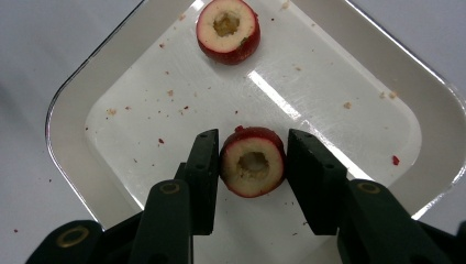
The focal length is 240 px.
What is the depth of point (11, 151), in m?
0.147
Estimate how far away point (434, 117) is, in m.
0.098
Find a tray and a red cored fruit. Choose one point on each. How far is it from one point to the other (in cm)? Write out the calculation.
Tray: pixel (331, 81), depth ≈ 11.3 cm
Red cored fruit: pixel (226, 28), depth ≈ 11.0 cm
Offset across the image ≈ 5.5 cm
Depth offset = 11.3 - 11.0 = 0.3 cm
Distance = √(offset across the image² + depth offset²) = √(5.5² + 0.3²) = 5.5 cm
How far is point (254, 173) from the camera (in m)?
0.100
